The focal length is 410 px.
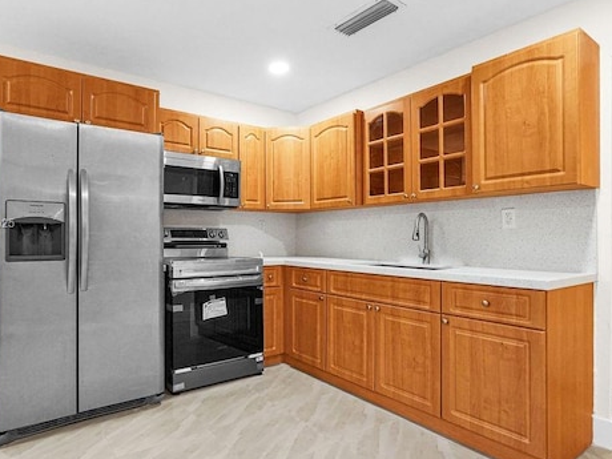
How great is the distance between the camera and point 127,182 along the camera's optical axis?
2465 mm

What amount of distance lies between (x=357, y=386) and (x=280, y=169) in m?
1.98

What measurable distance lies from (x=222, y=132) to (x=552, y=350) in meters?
2.78

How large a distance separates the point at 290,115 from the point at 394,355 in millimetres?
2804

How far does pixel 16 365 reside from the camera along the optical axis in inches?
82.7

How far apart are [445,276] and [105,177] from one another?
2050mm

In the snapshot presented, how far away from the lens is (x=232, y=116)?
155 inches

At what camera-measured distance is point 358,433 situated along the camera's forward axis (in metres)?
2.37

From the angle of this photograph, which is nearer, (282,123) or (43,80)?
(43,80)

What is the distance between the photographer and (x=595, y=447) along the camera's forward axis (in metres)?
2.32

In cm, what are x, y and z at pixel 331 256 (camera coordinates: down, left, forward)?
(26, -24, 402)

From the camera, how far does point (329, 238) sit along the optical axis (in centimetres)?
406

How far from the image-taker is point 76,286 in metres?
2.27

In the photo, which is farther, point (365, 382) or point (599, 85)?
point (365, 382)

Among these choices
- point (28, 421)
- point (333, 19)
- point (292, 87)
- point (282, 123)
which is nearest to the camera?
point (28, 421)

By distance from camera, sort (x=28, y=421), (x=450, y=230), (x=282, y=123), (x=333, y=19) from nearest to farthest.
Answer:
1. (x=28, y=421)
2. (x=333, y=19)
3. (x=450, y=230)
4. (x=282, y=123)

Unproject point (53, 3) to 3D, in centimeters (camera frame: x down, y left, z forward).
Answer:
(-131, 146, 222)

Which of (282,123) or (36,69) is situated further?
(282,123)

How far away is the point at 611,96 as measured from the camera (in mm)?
2325

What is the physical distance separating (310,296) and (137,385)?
54.8 inches

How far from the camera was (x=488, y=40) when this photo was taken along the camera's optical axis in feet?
9.30

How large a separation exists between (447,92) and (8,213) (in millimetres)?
2714

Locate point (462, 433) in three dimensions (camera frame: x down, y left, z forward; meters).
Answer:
(1.08, -0.82, 2.28)
